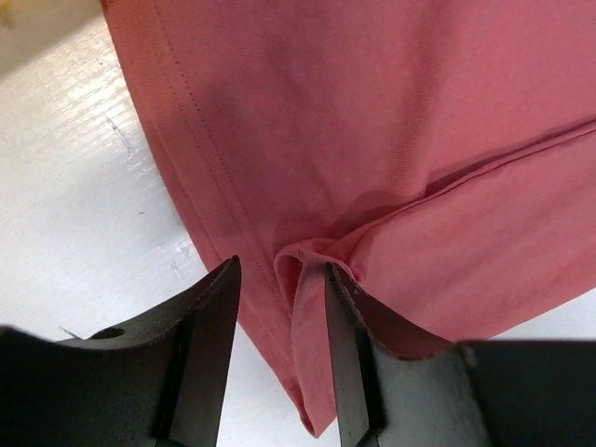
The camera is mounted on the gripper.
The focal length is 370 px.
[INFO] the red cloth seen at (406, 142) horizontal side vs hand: right
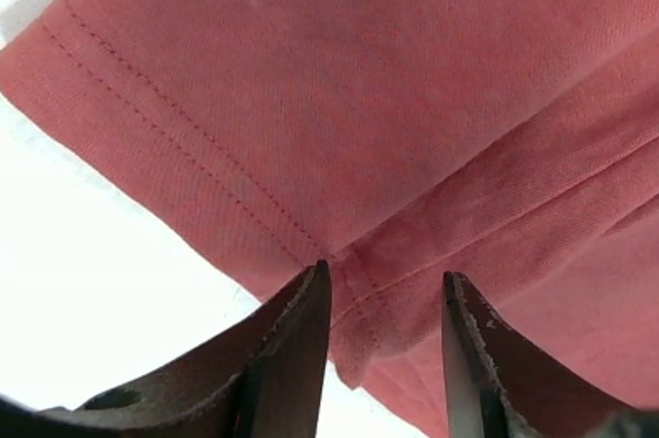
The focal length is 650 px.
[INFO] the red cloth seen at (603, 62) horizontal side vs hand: right
